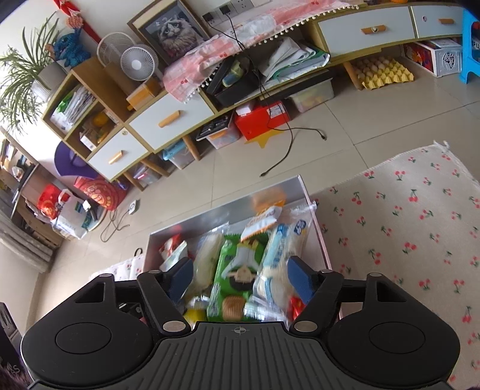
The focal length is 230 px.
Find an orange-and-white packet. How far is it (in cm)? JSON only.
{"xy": [261, 222], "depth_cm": 24.6}
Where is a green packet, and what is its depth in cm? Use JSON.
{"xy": [237, 270], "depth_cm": 22.5}
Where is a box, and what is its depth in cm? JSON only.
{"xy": [222, 211], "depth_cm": 30.6}
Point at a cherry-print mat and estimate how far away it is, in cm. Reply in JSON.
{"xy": [405, 228], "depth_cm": 20.0}
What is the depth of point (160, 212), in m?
1.051
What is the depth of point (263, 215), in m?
0.257
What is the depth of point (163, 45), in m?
0.813
